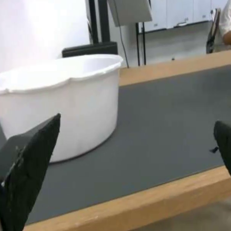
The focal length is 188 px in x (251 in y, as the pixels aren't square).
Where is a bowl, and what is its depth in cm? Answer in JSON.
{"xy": [60, 96], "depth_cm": 24.7}
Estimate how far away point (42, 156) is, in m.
0.097
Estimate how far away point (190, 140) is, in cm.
30.0
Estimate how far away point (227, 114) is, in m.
0.356
